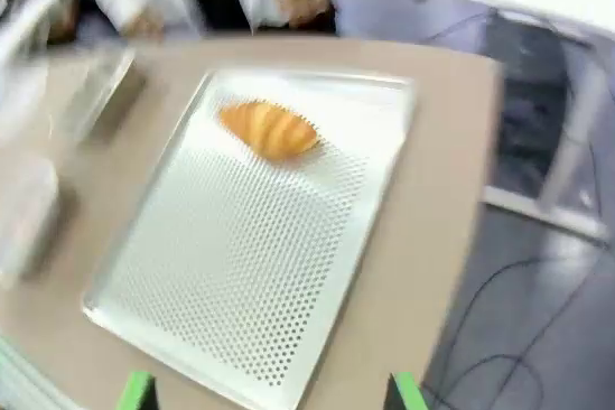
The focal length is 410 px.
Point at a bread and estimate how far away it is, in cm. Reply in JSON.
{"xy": [268, 128], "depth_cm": 44.1}
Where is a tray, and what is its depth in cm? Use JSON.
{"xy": [250, 278], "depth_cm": 43.5}
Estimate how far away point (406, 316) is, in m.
0.37
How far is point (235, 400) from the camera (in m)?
0.38
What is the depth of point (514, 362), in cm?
104.8
